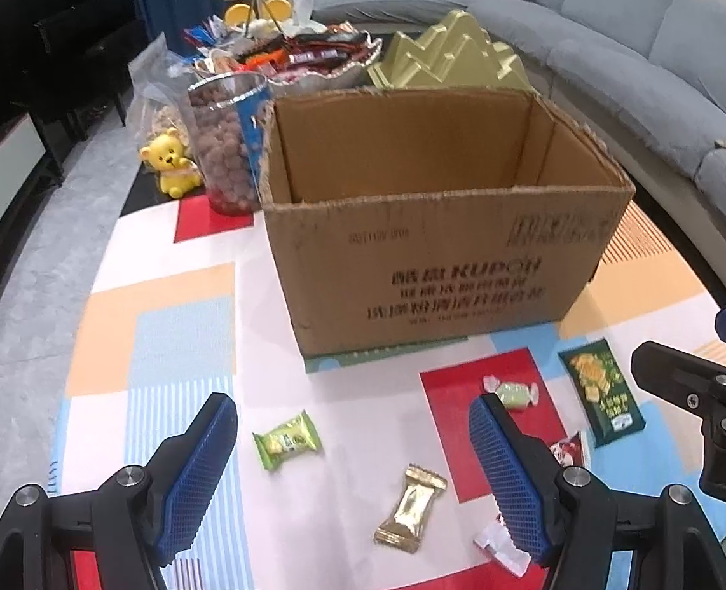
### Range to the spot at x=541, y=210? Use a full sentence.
The distance from the camera to the spot at x=541, y=210 is 20.6 centimetres.

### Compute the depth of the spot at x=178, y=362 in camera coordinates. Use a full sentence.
The camera sees the spot at x=178, y=362 at a depth of 30.7 centimetres.

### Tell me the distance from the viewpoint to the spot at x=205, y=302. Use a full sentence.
From where the picture was taken, the spot at x=205, y=302 is about 34.7 centimetres away.

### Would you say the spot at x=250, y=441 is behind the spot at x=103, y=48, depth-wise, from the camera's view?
no

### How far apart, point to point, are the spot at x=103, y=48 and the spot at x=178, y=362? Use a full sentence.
The direct distance between the spot at x=103, y=48 and the spot at x=178, y=362 works out to 187.1 centimetres.

